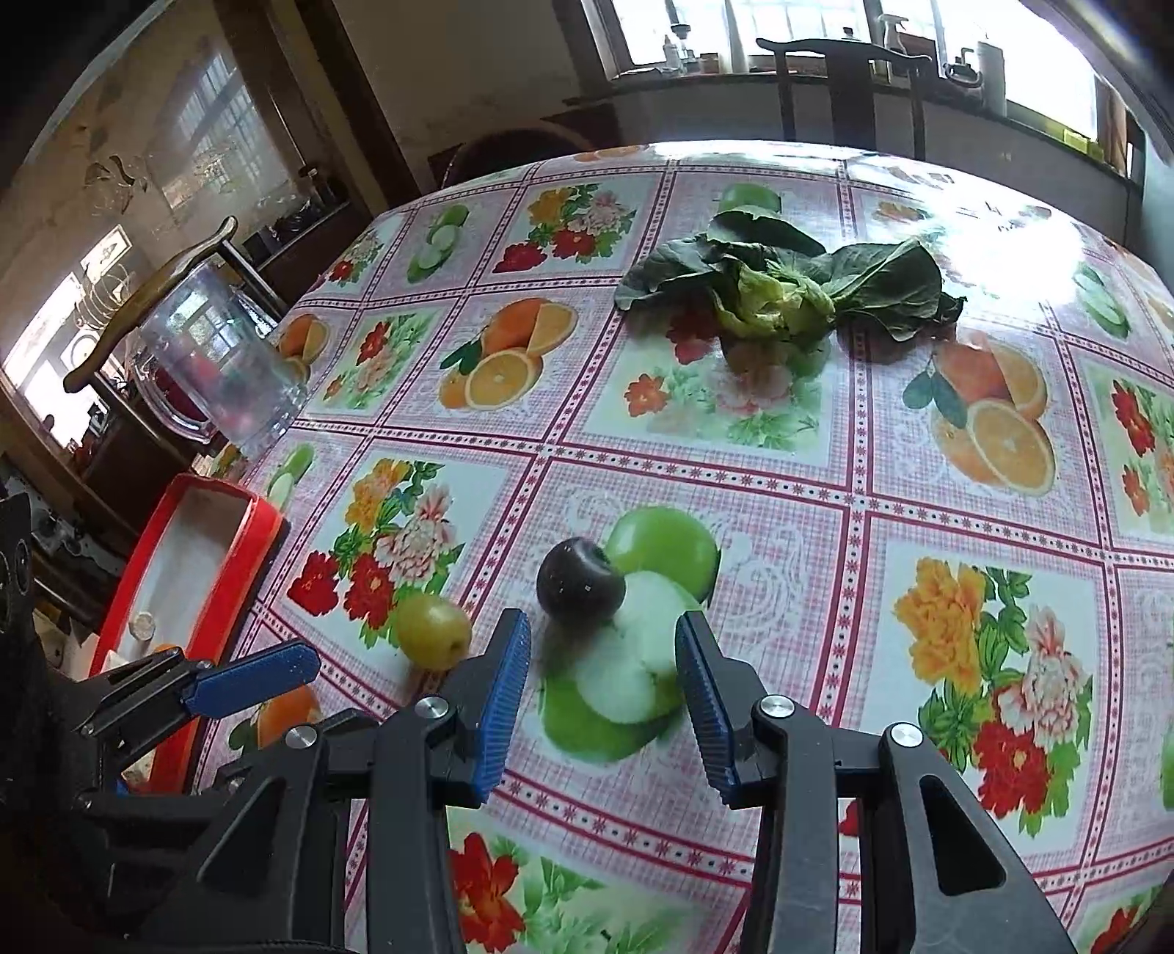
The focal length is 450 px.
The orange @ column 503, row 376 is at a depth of 0.227 meters.
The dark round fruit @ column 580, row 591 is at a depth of 0.127 meters.
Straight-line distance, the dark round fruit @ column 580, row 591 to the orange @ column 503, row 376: 0.143 meters.
